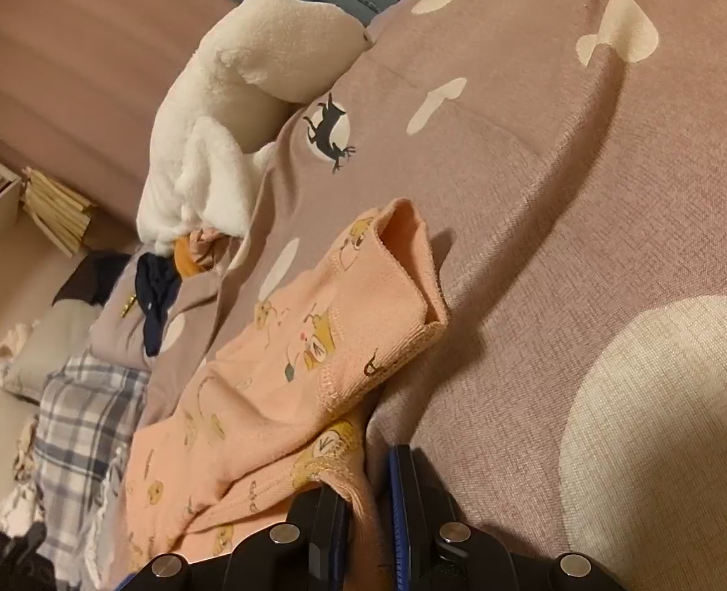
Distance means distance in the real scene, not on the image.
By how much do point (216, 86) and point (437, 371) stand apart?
0.46 meters

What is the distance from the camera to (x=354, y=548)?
7.7 cm

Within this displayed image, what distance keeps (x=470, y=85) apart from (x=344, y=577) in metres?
0.27

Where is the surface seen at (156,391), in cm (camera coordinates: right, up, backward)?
(-28.9, -12.2, -47.5)

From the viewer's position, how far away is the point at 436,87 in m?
0.28

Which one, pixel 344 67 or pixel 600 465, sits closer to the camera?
pixel 600 465

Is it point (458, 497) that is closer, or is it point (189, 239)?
point (458, 497)

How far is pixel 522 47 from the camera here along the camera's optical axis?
0.20 metres

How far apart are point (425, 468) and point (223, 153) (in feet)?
1.42

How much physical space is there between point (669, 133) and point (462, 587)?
127 millimetres

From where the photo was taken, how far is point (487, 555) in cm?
6.0

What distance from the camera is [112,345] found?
783mm

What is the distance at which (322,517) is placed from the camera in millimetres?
79

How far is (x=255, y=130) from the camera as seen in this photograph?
0.46m

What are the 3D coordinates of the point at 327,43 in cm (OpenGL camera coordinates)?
(-4.2, 29.0, -37.8)

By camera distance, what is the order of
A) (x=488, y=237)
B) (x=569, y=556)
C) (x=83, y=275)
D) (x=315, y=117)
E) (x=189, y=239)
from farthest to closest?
(x=83, y=275), (x=189, y=239), (x=315, y=117), (x=488, y=237), (x=569, y=556)

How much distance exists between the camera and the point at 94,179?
1250mm

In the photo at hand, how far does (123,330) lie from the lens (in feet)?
2.59

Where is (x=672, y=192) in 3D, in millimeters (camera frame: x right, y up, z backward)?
(74, 29, -72)

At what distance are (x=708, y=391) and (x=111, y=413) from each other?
3.015 ft

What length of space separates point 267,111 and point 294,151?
0.09 meters

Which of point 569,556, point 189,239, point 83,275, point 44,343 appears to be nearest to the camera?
point 569,556
